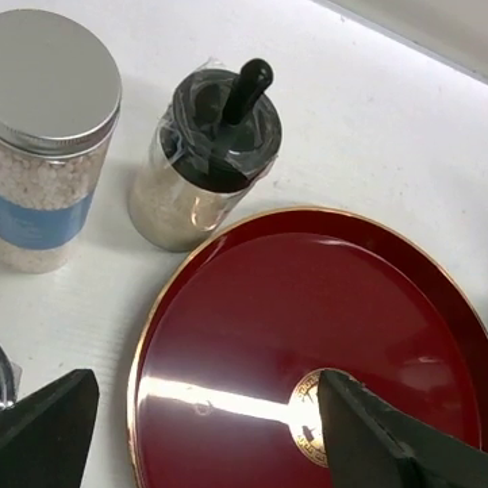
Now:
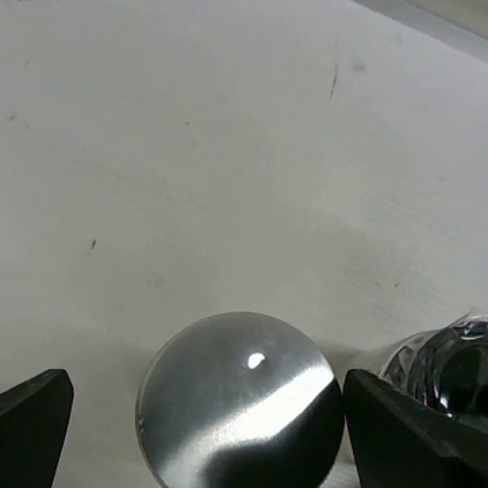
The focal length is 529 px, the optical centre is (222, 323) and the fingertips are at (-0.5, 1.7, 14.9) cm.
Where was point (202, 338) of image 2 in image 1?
[8, 20]
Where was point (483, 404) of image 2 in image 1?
[226, 116]
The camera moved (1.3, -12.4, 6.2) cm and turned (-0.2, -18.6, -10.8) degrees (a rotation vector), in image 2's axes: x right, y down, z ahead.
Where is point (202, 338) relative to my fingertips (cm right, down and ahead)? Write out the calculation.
Same point in image 1: (8, 20)
Lens distortion: small
With the camera's turn undone = (8, 20) rotated by (0.2, 18.6, 10.8) degrees = (245, 17)
Shift in y = 17 − 338 = -321 px
Pixels from centre = 17 − 323 = -306 px
Depth = (focal length × move down − pixels from centre × move ahead) / shift = (529 × (-12.4) − (-306) × 6.2) / (-321) = (-6559.6 − (-1897.2)) / (-321) = -4662.4 / (-321) = 14.5 cm
Right of the camera = (x − centre x) × depth / focal length = (202 − 222) × 14.5 / 529 = -0.5 cm
Down from the camera = (y − centre y) × depth / focal length = (338 − 323) × 14.5 / 529 = 0.4 cm
From the fingertips = (right, down, depth) − fingertips = (-0.5, 0.4, 14.5) − (-0.5, 1.7, 14.9) = (0.0, -1.3, -0.4) cm
Between the fingers? maybe
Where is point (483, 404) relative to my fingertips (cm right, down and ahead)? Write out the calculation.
Same point in image 1: (226, 116)
Lens distortion: small
With the camera's turn undone = (226, 116) rotated by (0.2, 18.6, 10.8) degrees = (447, 121)
Shift in y = 121 − 404 = -283 px
Pixels from centre = 121 − 323 = -202 px
Depth = (focal length × move down − pixels from centre × move ahead) / shift = (529 × (-12.4) − (-202) × 6.2) / (-283) = (-6559.6 − (-1252.4)) / (-283) = -5307.2 / (-283) = 18.8 cm
Right of the camera = (x − centre x) × depth / focal length = (483 − 222) × 18.8 / 529 = 9.3 cm
Down from the camera = (y − centre y) × depth / focal length = (404 − 323) × 18.8 / 529 = 2.9 cm
From the fingertips = (right, down, depth) − fingertips = (9.3, 2.9, 18.8) − (-0.5, 1.7, 14.9) = (9.8, 1.2, 3.9) cm
Between the fingers? no
